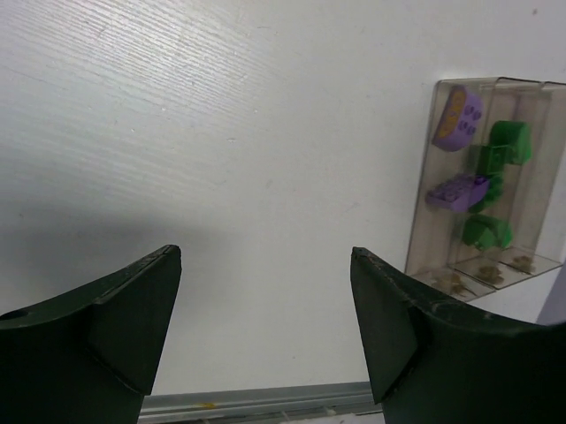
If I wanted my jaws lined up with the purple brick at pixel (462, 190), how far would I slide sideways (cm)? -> Should be 20.5 cm to the right.
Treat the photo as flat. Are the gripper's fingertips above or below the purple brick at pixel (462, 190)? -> In the photo, the gripper's fingertips are below the purple brick at pixel (462, 190).
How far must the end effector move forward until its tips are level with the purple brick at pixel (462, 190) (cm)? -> It's 17.5 cm.
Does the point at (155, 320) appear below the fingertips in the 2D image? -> Yes.
